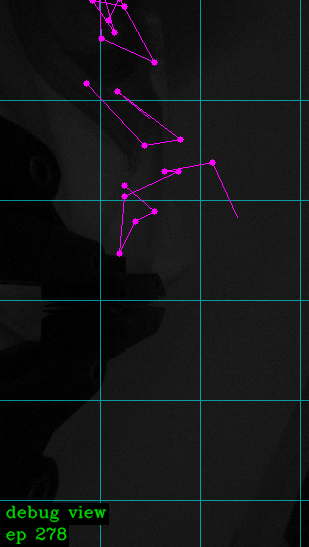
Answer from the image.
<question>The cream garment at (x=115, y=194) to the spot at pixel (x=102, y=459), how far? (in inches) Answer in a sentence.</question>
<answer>The vector from the cream garment at (x=115, y=194) to the spot at pixel (x=102, y=459) has a length of 5.6 inches.</answer>
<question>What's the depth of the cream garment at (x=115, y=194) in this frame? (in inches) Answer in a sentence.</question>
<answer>From the viewpoint of this photo, the cream garment at (x=115, y=194) is 5.6 inches away.</answer>
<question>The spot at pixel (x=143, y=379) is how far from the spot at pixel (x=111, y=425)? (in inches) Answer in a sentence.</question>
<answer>The segment joining the spot at pixel (x=111, y=425) and the spot at pixel (x=143, y=379) has a length of 1.2 inches.</answer>
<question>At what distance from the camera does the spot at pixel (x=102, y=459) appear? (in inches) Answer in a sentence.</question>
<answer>In camera coordinates, the spot at pixel (x=102, y=459) has a depth of 6.0 inches.</answer>
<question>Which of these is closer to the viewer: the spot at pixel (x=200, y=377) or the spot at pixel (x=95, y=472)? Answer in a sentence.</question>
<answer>Measured from the camera, the closer of the spot at pixel (x=200, y=377) and the spot at pixel (x=95, y=472) is the spot at pixel (x=95, y=472).</answer>
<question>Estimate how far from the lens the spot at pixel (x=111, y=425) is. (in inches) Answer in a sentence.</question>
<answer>In camera coordinates, the spot at pixel (x=111, y=425) has a depth of 6.1 inches.</answer>
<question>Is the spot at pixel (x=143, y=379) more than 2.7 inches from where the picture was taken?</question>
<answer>yes</answer>
